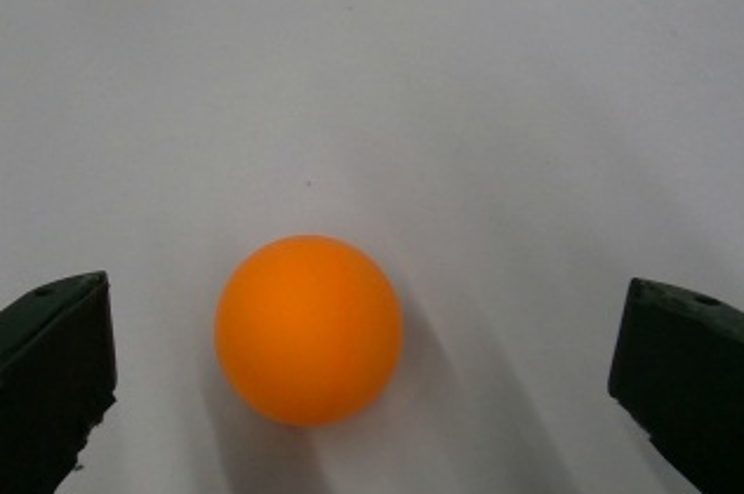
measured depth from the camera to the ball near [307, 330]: 0.10 m
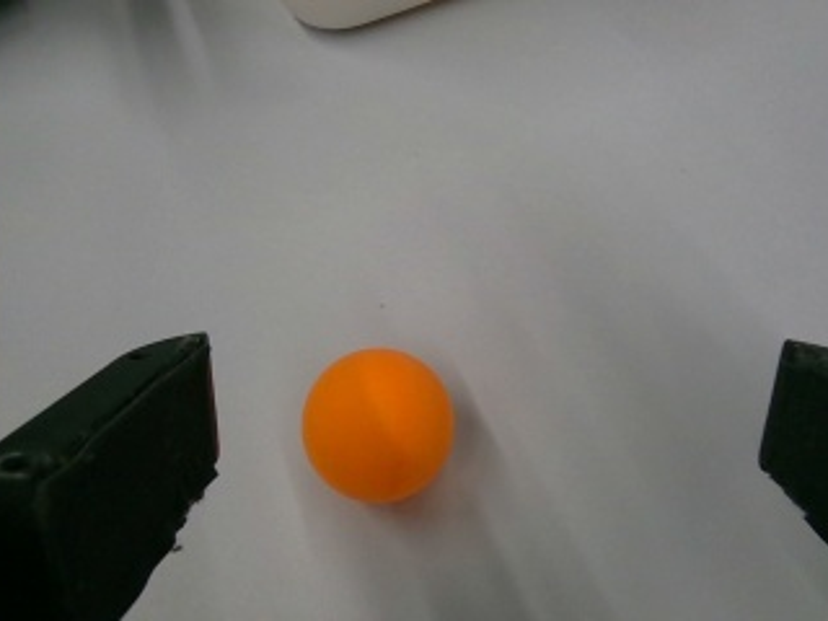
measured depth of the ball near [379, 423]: 0.13 m
